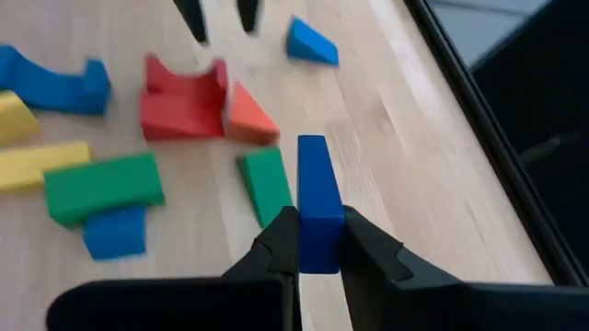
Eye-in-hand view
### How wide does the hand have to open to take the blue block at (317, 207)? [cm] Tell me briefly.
For the blue block at (317, 207), the width is 1.4 centimeters.

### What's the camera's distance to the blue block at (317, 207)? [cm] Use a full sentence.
The blue block at (317, 207) is at a depth of 9.4 centimeters.

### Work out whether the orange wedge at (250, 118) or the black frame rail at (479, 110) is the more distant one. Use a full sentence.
Of the orange wedge at (250, 118) and the black frame rail at (479, 110), the more distant from the viewpoint is the black frame rail.

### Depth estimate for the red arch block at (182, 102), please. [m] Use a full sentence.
The depth of the red arch block at (182, 102) is 0.233 meters.

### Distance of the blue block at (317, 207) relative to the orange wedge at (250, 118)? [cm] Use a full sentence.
The orange wedge at (250, 118) and the blue block at (317, 207) sit about 14.9 centimeters from each other.

